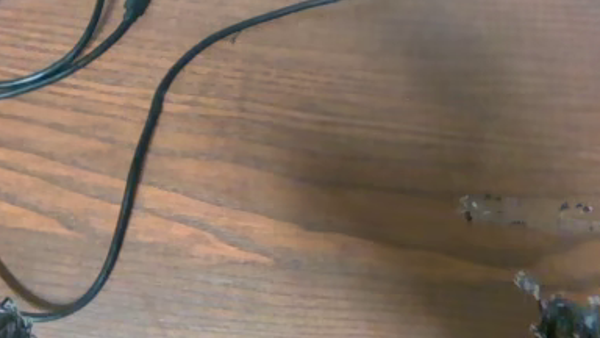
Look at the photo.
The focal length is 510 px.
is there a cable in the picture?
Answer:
yes, there is
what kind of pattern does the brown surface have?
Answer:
it has a wavy wood grain pattern with lighter and darker streaks.
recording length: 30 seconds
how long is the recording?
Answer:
30 seconds
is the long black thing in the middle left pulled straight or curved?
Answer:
it's curved
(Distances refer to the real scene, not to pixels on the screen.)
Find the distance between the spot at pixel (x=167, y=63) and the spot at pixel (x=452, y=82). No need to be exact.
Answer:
Approx. 0.17 metres.
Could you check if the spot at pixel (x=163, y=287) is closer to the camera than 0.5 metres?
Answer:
Yep.
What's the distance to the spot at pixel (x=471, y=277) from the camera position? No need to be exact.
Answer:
Approx. 0.27 metres.
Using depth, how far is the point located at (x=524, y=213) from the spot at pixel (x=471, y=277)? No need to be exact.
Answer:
Approx. 0.05 metres.
